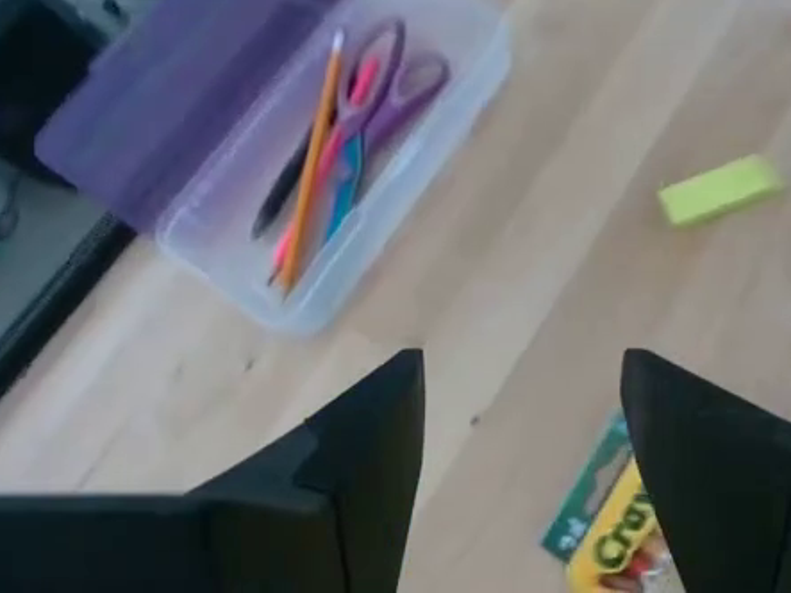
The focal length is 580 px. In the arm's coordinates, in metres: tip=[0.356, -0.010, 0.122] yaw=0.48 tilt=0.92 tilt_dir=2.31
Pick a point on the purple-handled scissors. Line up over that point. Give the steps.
Purple-handled scissors: pixel (375, 95)
Where the gripper would land: (606, 482)
Gap right in the picture: about -0.114 m
Gap up in the picture: about 0.236 m
Picture right, in the arm's axes = (cos(yaw), sin(yaw)) = (cos(0.48), sin(0.48)) = (0.887, 0.462)
Picture up, in the arm's axes = (-sin(yaw), cos(yaw)) = (-0.462, 0.887)
Move = gap right * picture right + gap up * picture up = -0.114 * (0.887, 0.462) + 0.236 * (-0.462, 0.887) = (-0.210, 0.157) m
New position = tip + move = (0.356, -0.010) + (-0.210, 0.157) = (0.146, 0.147) m
Distance to move = sqrt((-0.210)^2 + 0.157^2) = 0.262 m
Lined up to begin with (within 0.02 m)? 0.262 >= 0.02, so no
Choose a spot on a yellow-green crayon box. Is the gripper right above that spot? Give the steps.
Yellow-green crayon box: pixel (615, 526)
Where the gripper would land: (606, 482)
Gap right in the picture: about 0.002 m
Gap up in the picture: about -0.014 m
Picture right, in the arm's axes = (cos(yaw), sin(yaw)) = (cos(0.48), sin(0.48)) = (0.887, 0.462)
Picture up, in the arm's axes = (-sin(yaw), cos(yaw)) = (-0.462, 0.887)
Move = gap right * picture right + gap up * picture up = 0.002 * (0.887, 0.462) + (-0.014) * (-0.462, 0.887) = (0.008, -0.011) m
New position = tip + move = (0.356, -0.010) + (0.008, -0.011) = (0.364, -0.021) m
Distance to move = sqrt(0.008^2 + (-0.011)^2) = 0.014 m
Lined up (within 0.02 m)? 0.014 < 0.02, so yes
